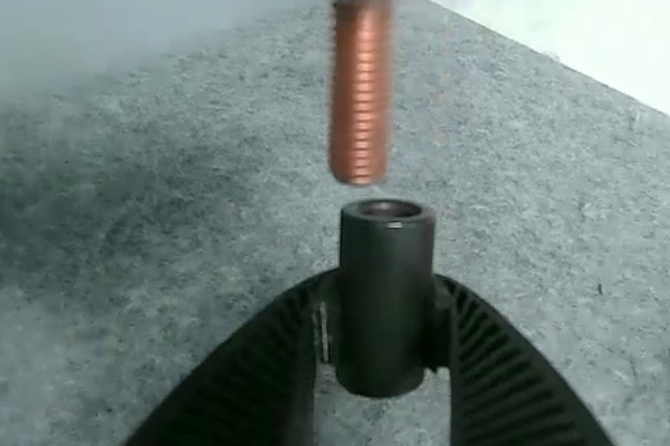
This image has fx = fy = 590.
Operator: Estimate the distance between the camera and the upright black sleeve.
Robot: I'd say 11.7 centimeters.
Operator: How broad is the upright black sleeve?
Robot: Probably around 2.0 centimeters.
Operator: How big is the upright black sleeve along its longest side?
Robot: It's 4.2 centimeters long.
